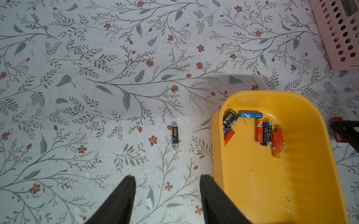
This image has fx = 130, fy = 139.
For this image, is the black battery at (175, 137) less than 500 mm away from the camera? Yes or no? yes
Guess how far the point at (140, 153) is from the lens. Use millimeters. around 228 mm
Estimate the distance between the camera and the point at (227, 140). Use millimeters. around 229 mm
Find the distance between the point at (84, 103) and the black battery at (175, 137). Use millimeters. around 184 mm
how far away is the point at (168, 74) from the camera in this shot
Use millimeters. around 262 mm
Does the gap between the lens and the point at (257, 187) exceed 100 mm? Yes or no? yes
